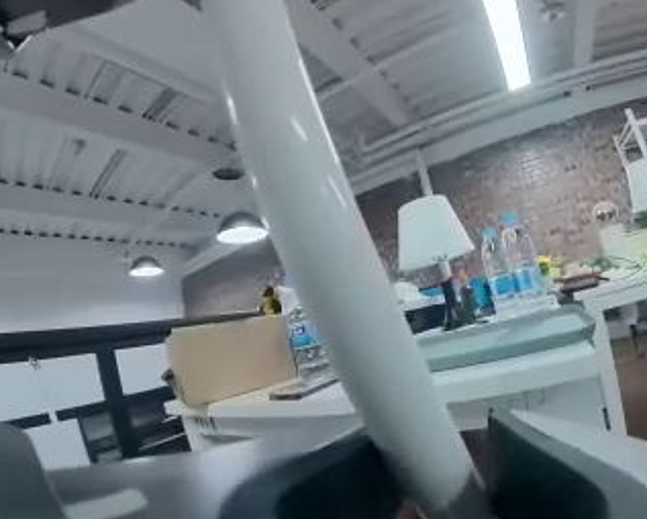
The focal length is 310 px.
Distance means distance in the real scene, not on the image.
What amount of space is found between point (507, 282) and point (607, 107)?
319.3 cm

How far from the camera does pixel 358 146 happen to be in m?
3.417

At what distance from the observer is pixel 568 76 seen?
197.6cm

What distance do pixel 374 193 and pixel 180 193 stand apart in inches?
98.99

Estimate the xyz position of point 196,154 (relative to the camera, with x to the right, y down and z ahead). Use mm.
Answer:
(-1355, -1057, 3307)

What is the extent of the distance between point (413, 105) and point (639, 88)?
8.106 ft

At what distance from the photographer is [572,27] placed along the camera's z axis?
1553 mm

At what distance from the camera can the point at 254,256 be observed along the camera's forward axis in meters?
5.269

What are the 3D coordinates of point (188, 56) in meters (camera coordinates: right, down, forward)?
(-0.982, -1.296, 1.944)

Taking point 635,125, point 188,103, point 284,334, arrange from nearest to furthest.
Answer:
1. point 284,334
2. point 635,125
3. point 188,103

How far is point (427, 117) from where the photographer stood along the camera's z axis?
3.254 meters

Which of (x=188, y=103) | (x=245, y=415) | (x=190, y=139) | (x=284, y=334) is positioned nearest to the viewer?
(x=245, y=415)

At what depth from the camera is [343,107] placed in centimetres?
304.0

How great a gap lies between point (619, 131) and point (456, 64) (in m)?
1.797

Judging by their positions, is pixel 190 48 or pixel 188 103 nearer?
pixel 190 48

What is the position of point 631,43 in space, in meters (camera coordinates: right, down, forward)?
(2.807, -2.303, 1.667)

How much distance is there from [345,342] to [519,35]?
232.5 centimetres

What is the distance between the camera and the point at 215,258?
5.947 metres

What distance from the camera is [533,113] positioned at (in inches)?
99.87

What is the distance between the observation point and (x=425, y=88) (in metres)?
2.822

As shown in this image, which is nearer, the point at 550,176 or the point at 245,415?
the point at 245,415

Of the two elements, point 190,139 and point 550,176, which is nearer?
point 550,176

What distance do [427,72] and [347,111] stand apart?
0.908 m
